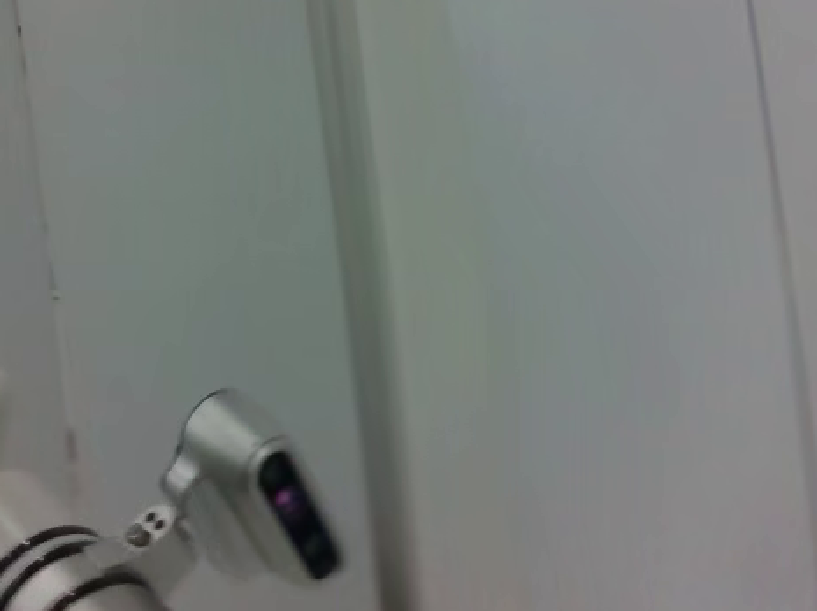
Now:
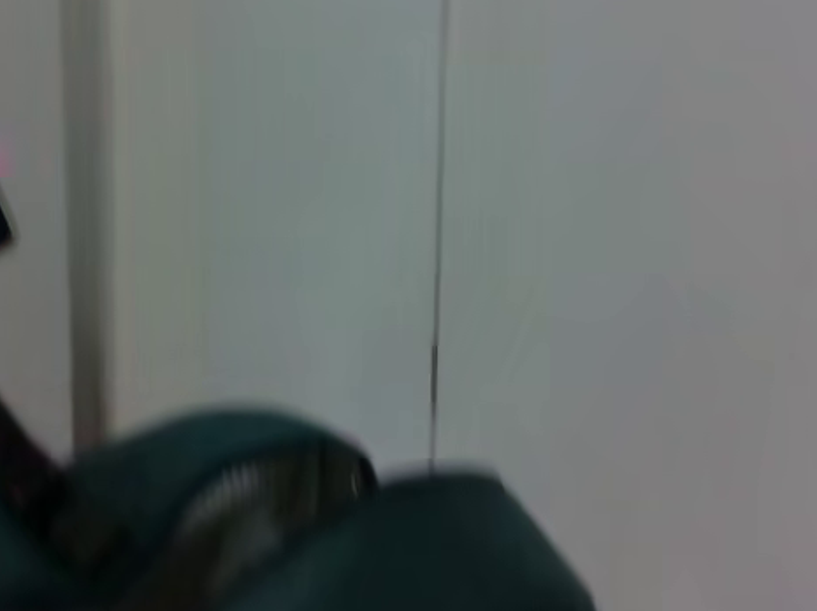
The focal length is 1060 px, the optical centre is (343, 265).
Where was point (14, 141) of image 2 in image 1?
[308, 386]
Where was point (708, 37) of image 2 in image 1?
out of view
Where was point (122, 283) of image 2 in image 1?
[430, 525]
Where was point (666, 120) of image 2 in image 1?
out of view
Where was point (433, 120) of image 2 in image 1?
[782, 346]
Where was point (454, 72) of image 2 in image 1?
[801, 291]
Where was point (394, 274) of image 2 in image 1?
[762, 527]
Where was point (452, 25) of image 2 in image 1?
[789, 238]
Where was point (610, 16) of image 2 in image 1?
out of view
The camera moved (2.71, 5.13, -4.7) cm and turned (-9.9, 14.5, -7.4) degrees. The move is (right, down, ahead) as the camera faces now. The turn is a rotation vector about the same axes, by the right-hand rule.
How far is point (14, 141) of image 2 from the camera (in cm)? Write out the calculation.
Same point in image 1: (308, 386)
Lens distortion: small
Without the rotation = (308, 386) rotated by (9.9, -14.5, 7.4) degrees = (28, 179)
Shift in y = 179 − 141 = 38 px
Pixels from centre = 179 − 265 = -86 px
Depth = (focal length × move down − pixels from centre × move ahead) ÷ shift = (1060 × 5.13 − (-86) × (-4.7)) ÷ 38 = (5437.8 − 404.2) ÷ 38 = 5033.6 ÷ 38 = 132.5 cm
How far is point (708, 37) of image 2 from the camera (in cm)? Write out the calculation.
Same point in image 1: out of view, so can't triangulate
Estimated depth ≈ 47.8 cm
